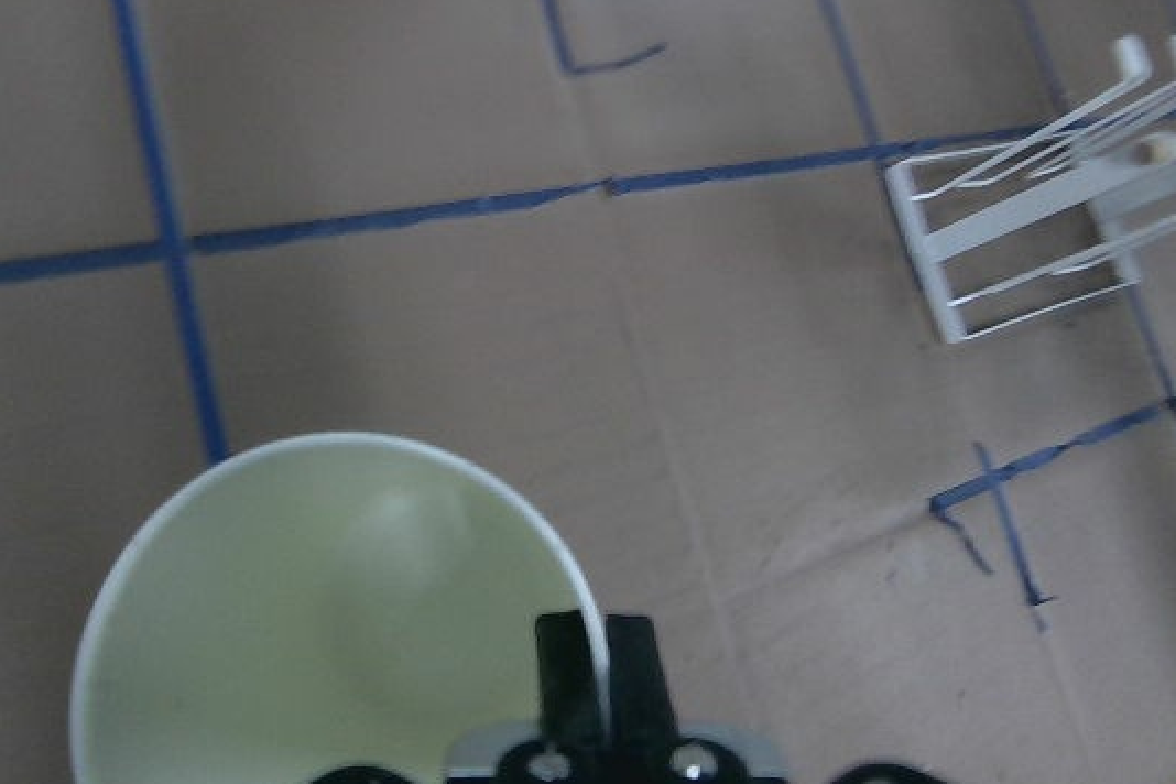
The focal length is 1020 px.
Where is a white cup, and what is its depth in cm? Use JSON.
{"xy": [327, 608], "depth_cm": 21.3}
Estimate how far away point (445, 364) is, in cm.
52.3
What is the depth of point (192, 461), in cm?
45.0
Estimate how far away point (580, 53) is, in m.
0.625
